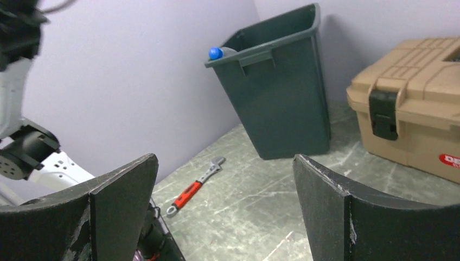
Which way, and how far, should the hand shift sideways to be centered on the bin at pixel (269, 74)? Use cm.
It's 8.4 centimetres to the right.

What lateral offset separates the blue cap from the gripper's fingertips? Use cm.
That's 3.8 centimetres to the left.

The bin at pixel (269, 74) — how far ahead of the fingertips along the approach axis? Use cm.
Around 35.9 centimetres forward.

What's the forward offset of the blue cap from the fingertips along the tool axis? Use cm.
Close to 40.7 centimetres.

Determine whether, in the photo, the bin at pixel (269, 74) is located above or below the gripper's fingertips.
The bin at pixel (269, 74) appears above the gripper's fingertips in the photo.

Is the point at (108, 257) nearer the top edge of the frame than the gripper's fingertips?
No.

